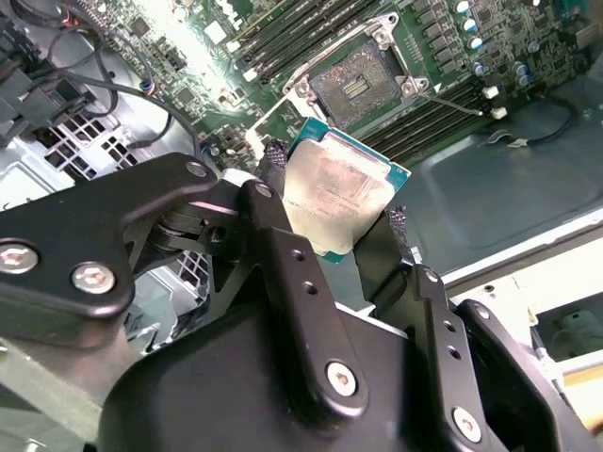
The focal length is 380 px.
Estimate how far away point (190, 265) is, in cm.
35.3
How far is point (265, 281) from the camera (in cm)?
8.2
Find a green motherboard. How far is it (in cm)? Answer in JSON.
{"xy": [189, 71], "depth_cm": 30.1}
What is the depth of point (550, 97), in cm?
29.5
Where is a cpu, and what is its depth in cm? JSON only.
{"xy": [349, 201], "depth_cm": 14.6}
